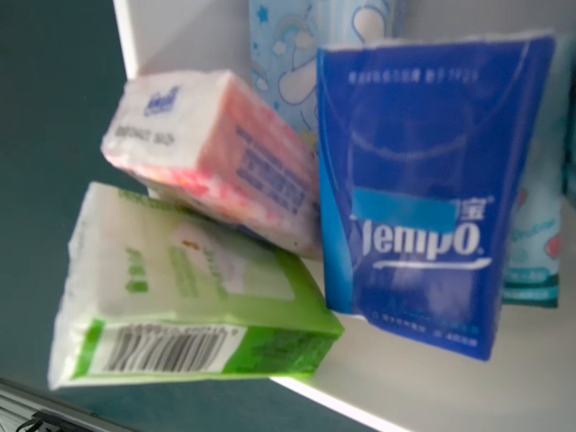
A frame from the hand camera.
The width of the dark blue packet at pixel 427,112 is 50mm.
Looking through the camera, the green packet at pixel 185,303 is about 83mm away.
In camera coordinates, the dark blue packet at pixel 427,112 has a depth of 82mm.
